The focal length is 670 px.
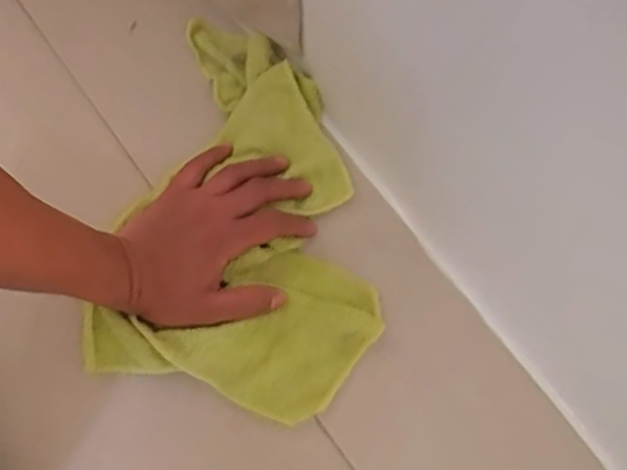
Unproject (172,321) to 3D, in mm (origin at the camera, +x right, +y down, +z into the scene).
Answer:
(-93, 57, 440)

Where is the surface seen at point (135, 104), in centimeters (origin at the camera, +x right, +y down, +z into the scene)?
(-13.7, -10.1, 51.3)

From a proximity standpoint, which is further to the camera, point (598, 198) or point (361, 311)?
point (361, 311)

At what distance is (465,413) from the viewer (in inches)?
19.71

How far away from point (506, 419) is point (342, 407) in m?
0.131

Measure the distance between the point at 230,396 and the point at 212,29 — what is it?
280mm

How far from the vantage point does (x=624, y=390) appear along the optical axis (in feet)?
1.442

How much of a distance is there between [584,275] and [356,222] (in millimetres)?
165

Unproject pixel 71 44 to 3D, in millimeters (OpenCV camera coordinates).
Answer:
(-192, -151, 527)

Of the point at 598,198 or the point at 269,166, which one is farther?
the point at 269,166

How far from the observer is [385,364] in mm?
527

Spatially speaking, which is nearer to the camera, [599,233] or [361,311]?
[599,233]

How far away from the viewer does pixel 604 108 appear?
0.340 meters

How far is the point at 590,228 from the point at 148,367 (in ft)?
0.966

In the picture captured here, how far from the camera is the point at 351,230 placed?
51.0 centimetres

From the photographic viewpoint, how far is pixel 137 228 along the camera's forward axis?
450 mm

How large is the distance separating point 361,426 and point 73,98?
0.345m

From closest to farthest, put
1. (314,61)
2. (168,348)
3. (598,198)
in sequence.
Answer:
(598,198) < (168,348) < (314,61)

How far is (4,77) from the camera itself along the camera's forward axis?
20.79 inches

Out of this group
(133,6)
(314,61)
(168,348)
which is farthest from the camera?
(133,6)

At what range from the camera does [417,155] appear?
0.472 m

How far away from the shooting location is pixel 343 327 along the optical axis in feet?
1.507

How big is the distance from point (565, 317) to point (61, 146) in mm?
387
